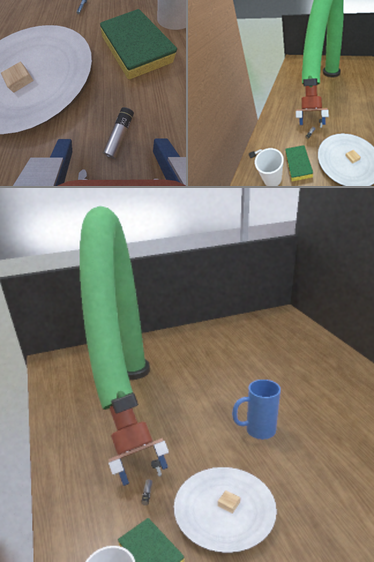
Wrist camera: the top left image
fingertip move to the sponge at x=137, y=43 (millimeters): right: 35, up: 81, forward: 93
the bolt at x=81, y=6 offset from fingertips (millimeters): left: 47, up: 146, forward: 214
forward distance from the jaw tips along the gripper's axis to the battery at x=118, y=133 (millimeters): 19
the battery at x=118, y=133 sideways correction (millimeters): right: 7
